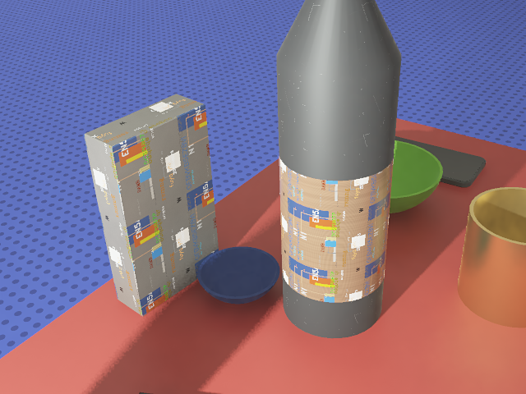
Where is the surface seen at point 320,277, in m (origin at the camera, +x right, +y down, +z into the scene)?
(0.046, 0.063, 0.520)

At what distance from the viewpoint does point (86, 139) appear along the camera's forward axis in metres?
0.514

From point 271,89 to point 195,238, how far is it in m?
2.618

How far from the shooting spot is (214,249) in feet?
2.066

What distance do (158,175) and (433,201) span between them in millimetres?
331

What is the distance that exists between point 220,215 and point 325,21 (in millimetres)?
329

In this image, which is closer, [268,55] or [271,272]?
[271,272]

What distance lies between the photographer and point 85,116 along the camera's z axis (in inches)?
116.94

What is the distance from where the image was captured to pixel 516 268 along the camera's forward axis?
1.721ft

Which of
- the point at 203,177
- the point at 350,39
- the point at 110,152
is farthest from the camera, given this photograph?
the point at 203,177

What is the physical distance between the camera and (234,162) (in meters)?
2.568

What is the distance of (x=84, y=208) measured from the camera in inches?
91.50

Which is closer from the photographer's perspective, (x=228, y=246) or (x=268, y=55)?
(x=228, y=246)

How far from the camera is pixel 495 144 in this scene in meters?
0.829

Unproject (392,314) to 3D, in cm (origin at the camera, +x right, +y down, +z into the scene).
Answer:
(11.3, 10.3, 57.5)

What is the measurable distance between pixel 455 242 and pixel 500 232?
0.198ft

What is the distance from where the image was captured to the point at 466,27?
3.805 m
